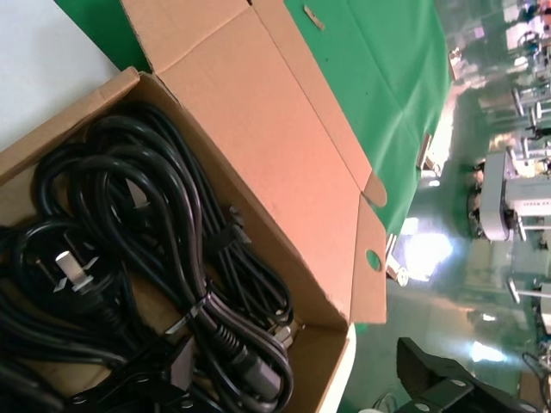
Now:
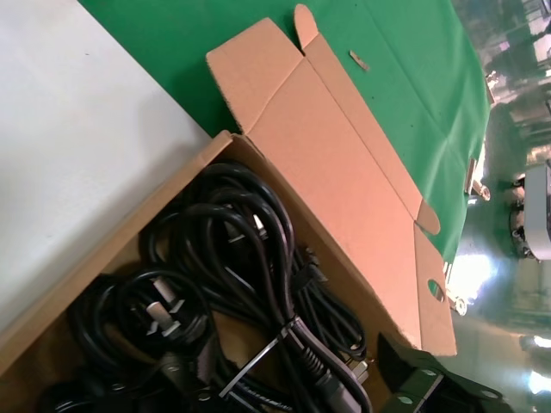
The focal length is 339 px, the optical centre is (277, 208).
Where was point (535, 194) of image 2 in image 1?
[492, 178]
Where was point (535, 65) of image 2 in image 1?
[506, 53]
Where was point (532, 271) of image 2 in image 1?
[483, 251]
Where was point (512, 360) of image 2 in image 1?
[458, 332]
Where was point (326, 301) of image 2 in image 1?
[251, 264]
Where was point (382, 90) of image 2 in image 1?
[338, 53]
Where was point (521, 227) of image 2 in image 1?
[477, 209]
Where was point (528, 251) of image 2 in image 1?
[481, 232]
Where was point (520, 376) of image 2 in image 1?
[463, 346]
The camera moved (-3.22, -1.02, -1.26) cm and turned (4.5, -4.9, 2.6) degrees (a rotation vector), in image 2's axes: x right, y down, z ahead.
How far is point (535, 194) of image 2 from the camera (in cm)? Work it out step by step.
Same point in image 1: (492, 178)
Lens distortion: small
Without the rotation = (492, 178) rotated by (-4.5, 4.9, -2.6) degrees = (533, 193)
Disparity in x = 533 - 535 = -2 px, too small to triangulate
Estimated depth ≈ 287.8 cm
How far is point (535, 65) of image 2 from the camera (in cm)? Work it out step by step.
Same point in image 1: (506, 53)
Lens distortion: small
Without the rotation = (506, 53) rotated by (-4.5, 4.9, -2.6) degrees = (535, 65)
Disparity in x = 535 - 535 = 0 px, too small to triangulate
Estimated depth ≈ 441.2 cm
